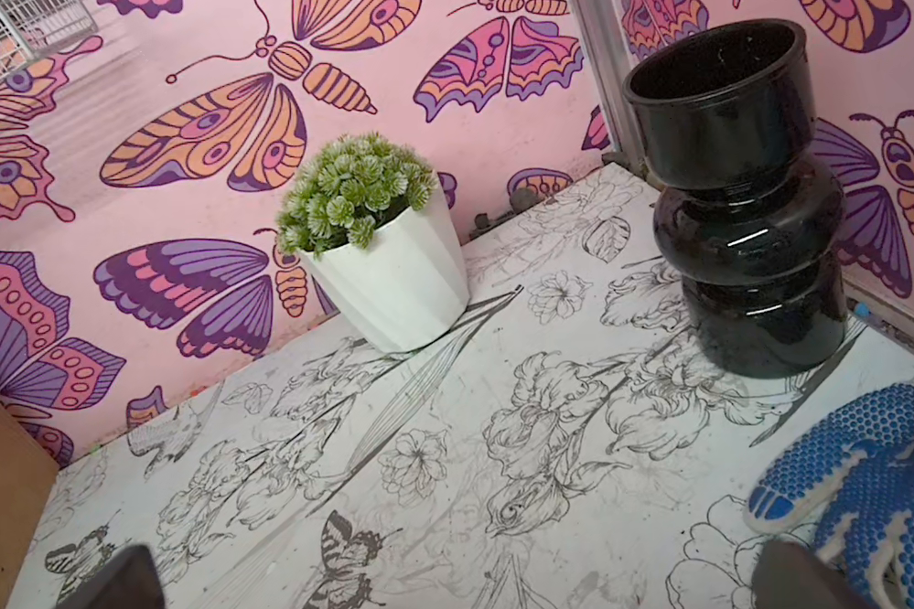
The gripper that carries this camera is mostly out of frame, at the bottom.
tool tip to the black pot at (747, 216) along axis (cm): 24.4
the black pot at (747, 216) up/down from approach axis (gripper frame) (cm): 5.6 down
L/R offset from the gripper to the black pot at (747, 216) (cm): 15.4 right
